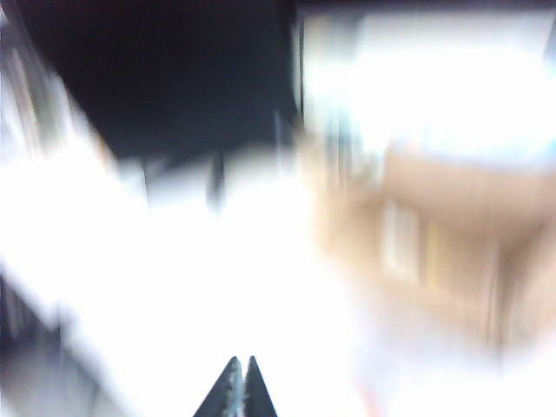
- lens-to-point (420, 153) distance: 15.8 inches
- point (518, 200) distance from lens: 13.7 inches
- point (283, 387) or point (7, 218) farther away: point (7, 218)
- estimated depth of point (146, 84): 23.5 inches
